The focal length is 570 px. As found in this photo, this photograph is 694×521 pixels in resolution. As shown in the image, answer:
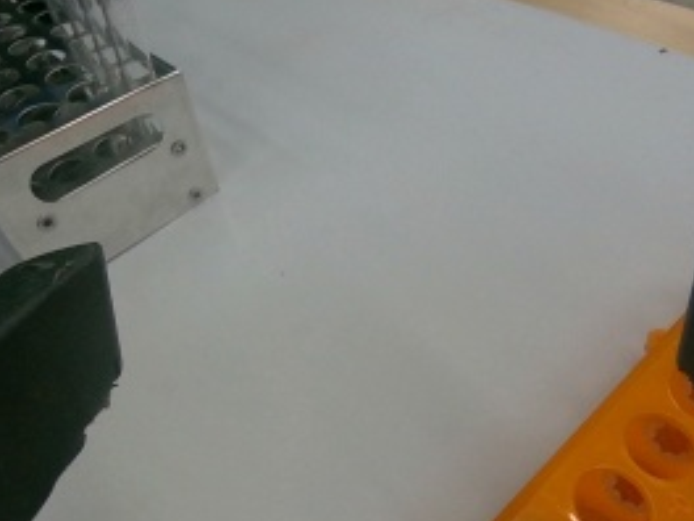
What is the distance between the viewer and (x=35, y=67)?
27.8 cm

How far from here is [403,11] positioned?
0.431m

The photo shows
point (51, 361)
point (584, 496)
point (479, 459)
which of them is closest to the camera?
point (51, 361)

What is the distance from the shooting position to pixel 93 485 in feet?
0.698

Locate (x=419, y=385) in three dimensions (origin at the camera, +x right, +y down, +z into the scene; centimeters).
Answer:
(2.9, 4.9, 22.4)

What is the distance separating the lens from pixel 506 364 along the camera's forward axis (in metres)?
0.226

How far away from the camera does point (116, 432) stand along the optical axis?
22.6cm

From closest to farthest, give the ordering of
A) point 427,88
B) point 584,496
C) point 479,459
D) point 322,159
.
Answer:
point 584,496
point 479,459
point 322,159
point 427,88

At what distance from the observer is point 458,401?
21.8cm

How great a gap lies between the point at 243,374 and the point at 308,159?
139 millimetres

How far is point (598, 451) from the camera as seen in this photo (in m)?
0.150

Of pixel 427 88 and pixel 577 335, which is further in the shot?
pixel 427 88

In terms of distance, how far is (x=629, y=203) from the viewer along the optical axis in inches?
10.82

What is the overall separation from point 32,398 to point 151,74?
0.743 feet

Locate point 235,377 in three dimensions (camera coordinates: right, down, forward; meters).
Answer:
(-0.046, 0.048, 0.236)

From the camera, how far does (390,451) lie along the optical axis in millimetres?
208

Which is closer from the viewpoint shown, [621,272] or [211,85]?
[621,272]

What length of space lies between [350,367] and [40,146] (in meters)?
0.157

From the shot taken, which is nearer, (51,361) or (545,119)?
(51,361)

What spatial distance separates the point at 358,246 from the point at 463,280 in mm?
54

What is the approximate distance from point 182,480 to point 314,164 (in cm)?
18.1

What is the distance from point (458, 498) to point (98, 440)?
0.139m

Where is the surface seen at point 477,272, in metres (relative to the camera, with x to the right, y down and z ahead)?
(0.059, 0.005, 0.258)
